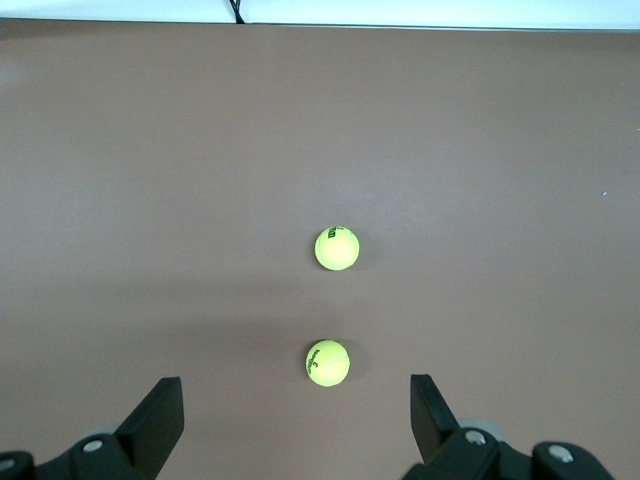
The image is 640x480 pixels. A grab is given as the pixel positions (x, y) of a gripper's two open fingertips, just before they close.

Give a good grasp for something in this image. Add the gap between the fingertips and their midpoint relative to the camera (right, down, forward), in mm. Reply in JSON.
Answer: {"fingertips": [[319, 269], [353, 226]], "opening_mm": 85, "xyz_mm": [22, 10, 597]}

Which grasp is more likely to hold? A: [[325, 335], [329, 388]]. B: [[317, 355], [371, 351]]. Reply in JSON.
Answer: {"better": "A", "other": "finger_hits_object"}

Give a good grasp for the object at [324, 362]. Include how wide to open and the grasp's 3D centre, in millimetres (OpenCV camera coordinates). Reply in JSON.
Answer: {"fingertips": [[299, 363], [354, 359]], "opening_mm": 84, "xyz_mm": [7, 186, 600]}

